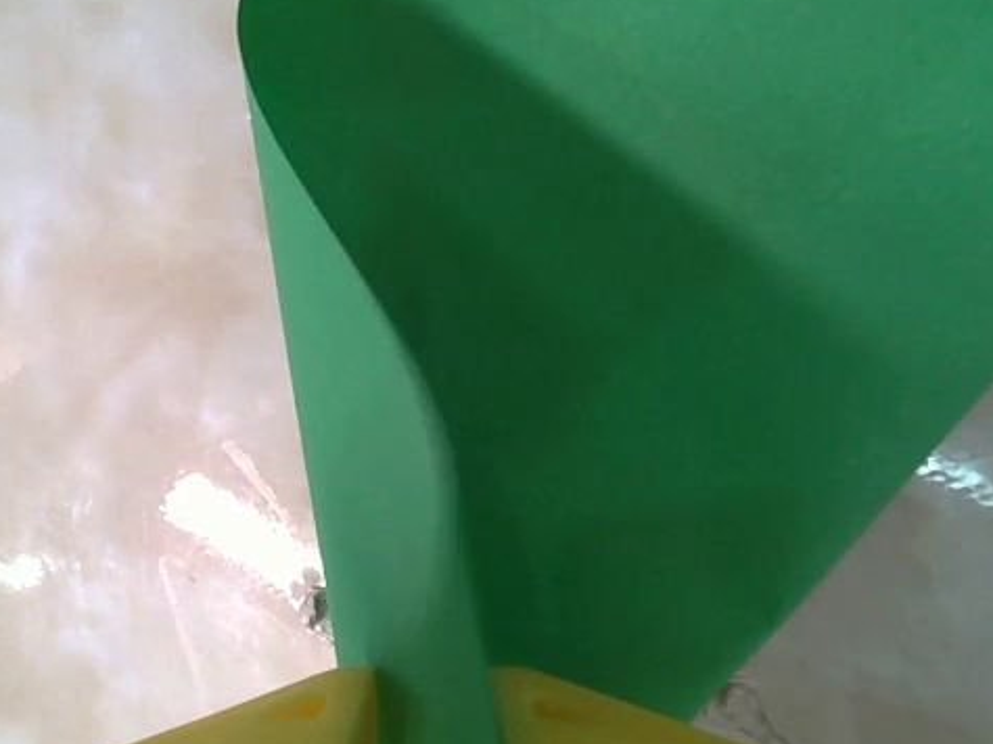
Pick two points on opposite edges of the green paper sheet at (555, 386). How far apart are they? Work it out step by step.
True span ≈ 7.8 cm
Edges: (295, 386), (985, 386)
Apparent span = 985 - 295 = 690 px
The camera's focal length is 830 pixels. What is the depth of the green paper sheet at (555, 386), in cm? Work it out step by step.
Distance from the camera = focal length · true span / apparent span = 830 · 7.8 / 690 = 9.4 cm
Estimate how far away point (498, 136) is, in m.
0.095
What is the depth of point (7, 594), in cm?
13.1
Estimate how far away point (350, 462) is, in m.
0.105
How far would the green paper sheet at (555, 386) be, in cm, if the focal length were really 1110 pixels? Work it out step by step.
Distance from the camera = focal length · true span / apparent span = 1110 · 7.8 / 690 = 12.5 cm
